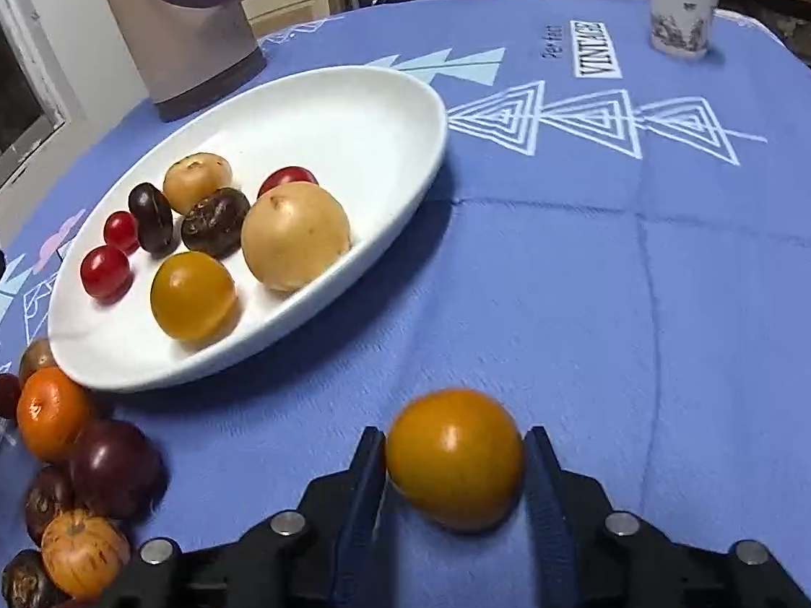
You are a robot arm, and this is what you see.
Pushing the plate @ <367, 130> to the orange-yellow fruit @ <451, 446> moves it, in depth from the camera, closer
The plate @ <367, 130> is the target; the vertical direction the orange-yellow fruit @ <451, 446> needs to travel in the image is up.
